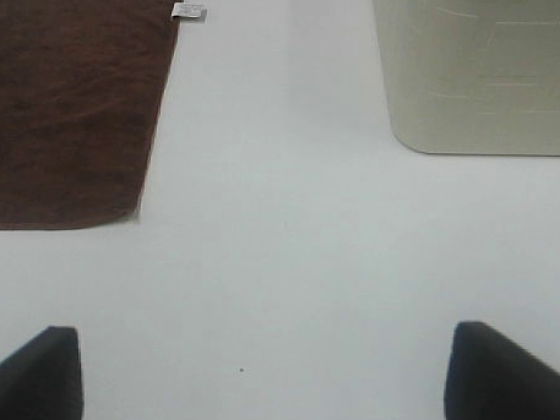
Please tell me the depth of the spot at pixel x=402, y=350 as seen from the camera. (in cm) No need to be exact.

It's 39 centimetres away.

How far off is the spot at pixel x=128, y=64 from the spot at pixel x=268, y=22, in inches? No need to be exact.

Close to 6 inches.

